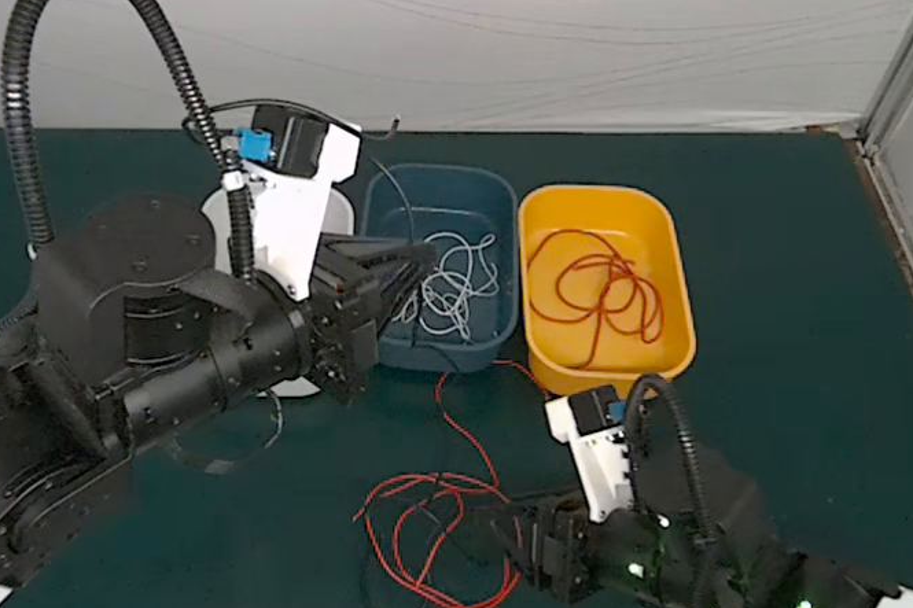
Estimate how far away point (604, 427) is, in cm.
71.5
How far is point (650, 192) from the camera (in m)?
1.102
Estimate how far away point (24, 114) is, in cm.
38.3
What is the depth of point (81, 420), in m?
0.438
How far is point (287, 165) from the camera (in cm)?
47.6
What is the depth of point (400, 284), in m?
0.565
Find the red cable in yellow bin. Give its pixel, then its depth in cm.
(574, 273), 109.8 cm
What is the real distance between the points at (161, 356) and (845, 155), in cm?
106.8
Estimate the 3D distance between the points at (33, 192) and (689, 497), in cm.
41.4
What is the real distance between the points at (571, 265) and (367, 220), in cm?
23.3
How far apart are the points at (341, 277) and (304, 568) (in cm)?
48.1
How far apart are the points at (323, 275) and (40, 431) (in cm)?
15.2
